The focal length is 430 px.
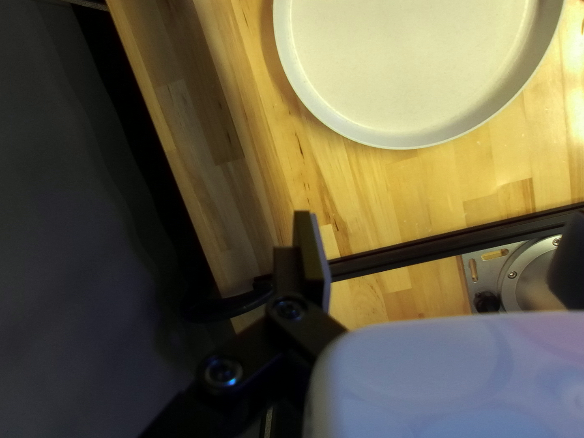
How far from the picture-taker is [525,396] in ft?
0.22

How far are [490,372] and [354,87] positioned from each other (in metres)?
0.40

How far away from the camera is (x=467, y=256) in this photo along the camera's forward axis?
48.9cm

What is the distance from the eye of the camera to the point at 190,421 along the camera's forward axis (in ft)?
0.28

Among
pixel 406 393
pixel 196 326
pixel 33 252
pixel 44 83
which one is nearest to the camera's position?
pixel 406 393

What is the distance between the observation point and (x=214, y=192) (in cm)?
48.1

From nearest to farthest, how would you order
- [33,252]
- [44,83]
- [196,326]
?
[33,252]
[44,83]
[196,326]

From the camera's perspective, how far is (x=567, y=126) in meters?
0.45

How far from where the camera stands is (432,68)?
430mm

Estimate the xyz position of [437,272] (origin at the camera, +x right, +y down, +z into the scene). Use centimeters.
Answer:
(16.4, 6.1, 50.3)

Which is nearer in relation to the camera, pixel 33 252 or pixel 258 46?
pixel 33 252

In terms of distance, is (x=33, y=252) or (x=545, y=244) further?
(x=545, y=244)

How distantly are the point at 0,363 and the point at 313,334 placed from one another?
33.9 cm

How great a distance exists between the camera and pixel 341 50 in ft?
1.39

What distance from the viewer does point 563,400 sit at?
0.07 m

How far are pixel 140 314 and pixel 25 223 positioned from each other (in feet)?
0.64

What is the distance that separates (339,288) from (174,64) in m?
0.31

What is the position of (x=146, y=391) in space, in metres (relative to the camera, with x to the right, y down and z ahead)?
(-0.174, 0.206, 0.497)

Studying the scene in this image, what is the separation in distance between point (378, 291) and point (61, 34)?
49.5 cm

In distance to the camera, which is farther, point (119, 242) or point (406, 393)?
point (119, 242)

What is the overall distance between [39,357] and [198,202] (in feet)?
0.72

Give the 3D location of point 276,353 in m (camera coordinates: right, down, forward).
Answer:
(-0.004, 0.031, 0.098)

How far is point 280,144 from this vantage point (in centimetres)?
46.0
